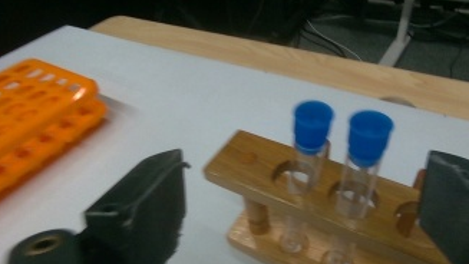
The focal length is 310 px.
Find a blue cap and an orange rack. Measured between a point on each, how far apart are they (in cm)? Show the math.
Blue cap: pixel (314, 114), depth ≈ 12.5 cm
Orange rack: pixel (35, 108), depth ≈ 28.3 cm
Offset in the image plane ≈ 23.4 cm
Depth offset = 28.3 − 12.5 = 15.8 cm
Total distance = √(offset in the image plane² + depth offset²) = √(23.4² + 15.8²) = 28.2 cm
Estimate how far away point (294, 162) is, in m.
0.145
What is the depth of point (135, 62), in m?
0.423
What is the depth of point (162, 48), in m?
0.490
